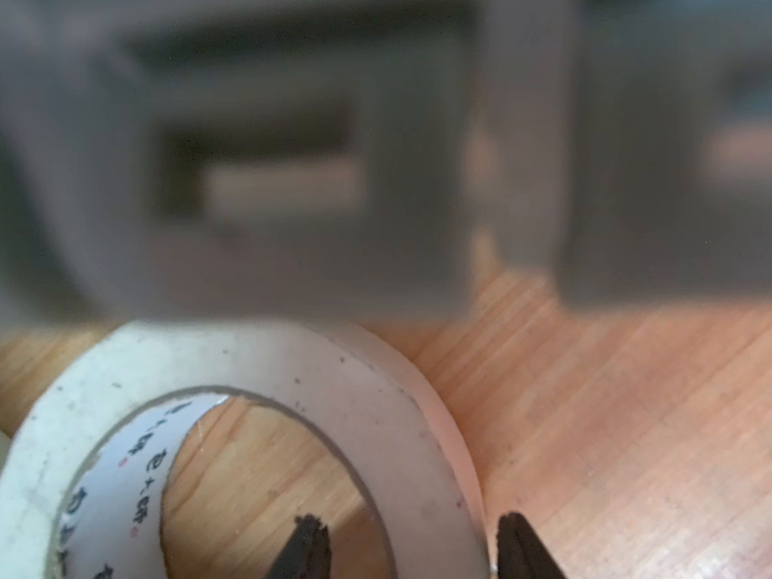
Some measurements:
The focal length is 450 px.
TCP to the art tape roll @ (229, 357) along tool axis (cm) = 2.0
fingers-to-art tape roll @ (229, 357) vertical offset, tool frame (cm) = up by 2.9
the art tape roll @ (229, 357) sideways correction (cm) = left by 4.2
